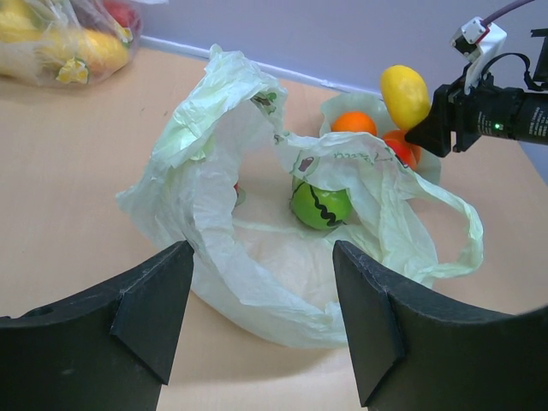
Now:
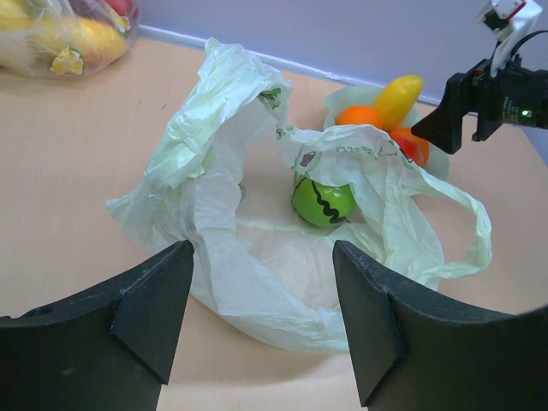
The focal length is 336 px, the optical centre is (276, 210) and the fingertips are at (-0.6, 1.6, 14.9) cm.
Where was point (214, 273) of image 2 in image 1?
[217, 270]
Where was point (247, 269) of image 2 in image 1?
[249, 268]
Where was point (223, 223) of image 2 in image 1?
[223, 223]
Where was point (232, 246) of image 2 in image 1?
[232, 247]
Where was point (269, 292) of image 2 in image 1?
[269, 290]
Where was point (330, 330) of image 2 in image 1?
[336, 323]
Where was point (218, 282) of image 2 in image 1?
[220, 281]
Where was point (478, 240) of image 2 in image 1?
[471, 242]
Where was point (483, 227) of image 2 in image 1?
[475, 230]
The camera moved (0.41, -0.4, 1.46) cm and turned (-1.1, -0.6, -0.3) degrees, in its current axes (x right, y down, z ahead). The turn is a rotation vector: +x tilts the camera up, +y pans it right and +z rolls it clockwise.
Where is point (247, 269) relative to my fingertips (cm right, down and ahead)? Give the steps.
Same point in image 1: (249, 268)
Lens distortion: small
With the camera's turn undone = (249, 268) rotated by (1.1, 0.6, 0.3) degrees = (252, 261)
Disparity in y = 261 − 269 = -8 px, too small to triangulate
Depth by eye ≈ 29.6 cm
Right of the camera = (x − centre x) × depth ÷ focal length = (247 − 276) × 29.6 ÷ 336 = -2.6 cm
Down from the camera = (y − centre y) × depth ÷ focal length = (269 − 210) × 29.6 ÷ 336 = 5.2 cm
From the fingertips = (right, down, depth) − fingertips = (-2.6, 5.2, 29.6) − (-0.6, 1.6, 14.9) = (-2.0, 3.6, 14.7) cm
If I closed now, would that point be between the fingertips? no
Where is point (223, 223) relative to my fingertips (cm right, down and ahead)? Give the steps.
Same point in image 1: (223, 223)
Lens distortion: small
With the camera's turn undone = (223, 223) rotated by (1.1, 0.6, 0.3) degrees = (227, 216)
Disparity in y = 216 − 223 = -7 px, too small to triangulate
Depth by eye ≈ 29.0 cm
Right of the camera = (x − centre x) × depth ÷ focal length = (223 − 276) × 29.0 ÷ 336 = -4.6 cm
Down from the camera = (y − centre y) × depth ÷ focal length = (223 − 210) × 29.0 ÷ 336 = 1.1 cm
From the fingertips = (right, down, depth) − fingertips = (-4.6, 1.1, 29.0) − (-0.6, 1.6, 14.9) = (-4.0, -0.5, 14.1) cm
If I closed now, would that point be between the fingertips? no
